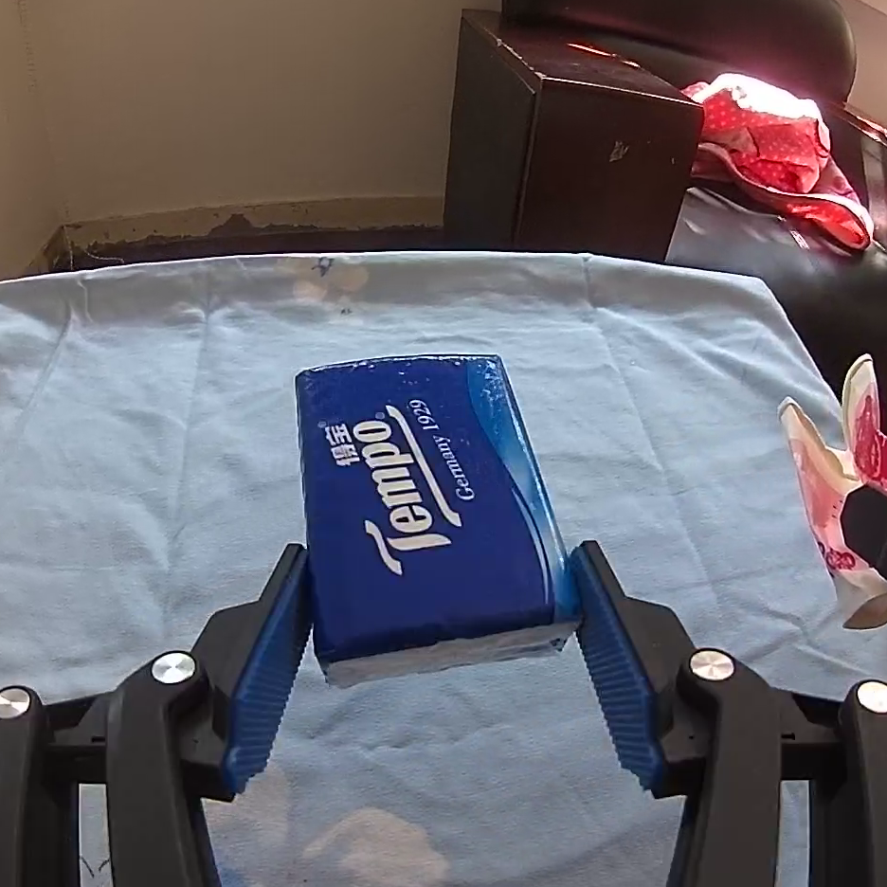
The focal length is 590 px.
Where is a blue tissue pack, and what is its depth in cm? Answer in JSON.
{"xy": [437, 554], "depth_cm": 10.9}
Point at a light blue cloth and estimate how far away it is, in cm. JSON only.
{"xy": [79, 482], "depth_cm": 20.6}
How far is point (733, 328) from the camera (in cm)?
30.7
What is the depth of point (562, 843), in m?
0.132
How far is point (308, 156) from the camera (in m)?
1.195
